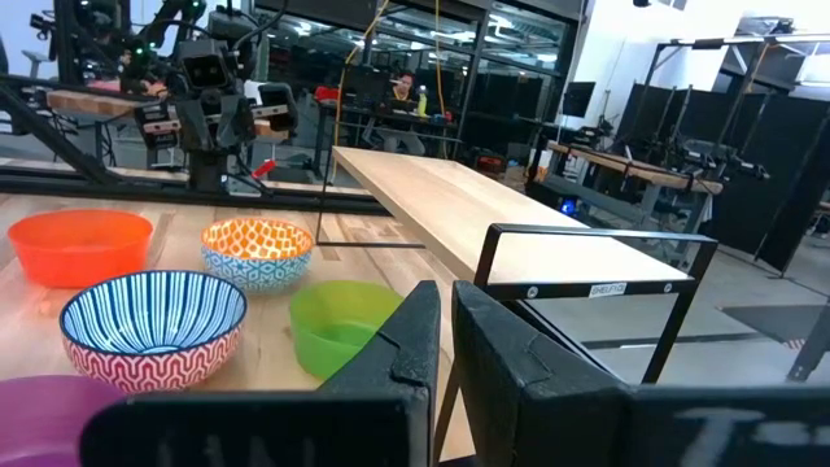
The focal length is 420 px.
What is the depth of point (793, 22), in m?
3.865
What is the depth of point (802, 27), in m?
3.838
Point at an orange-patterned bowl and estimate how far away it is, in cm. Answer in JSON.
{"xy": [254, 248], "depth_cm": 51.2}
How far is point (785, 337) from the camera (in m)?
2.596
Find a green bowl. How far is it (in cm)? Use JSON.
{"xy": [341, 309], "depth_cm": 42.3}
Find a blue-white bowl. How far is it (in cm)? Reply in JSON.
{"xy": [151, 323], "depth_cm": 33.4}
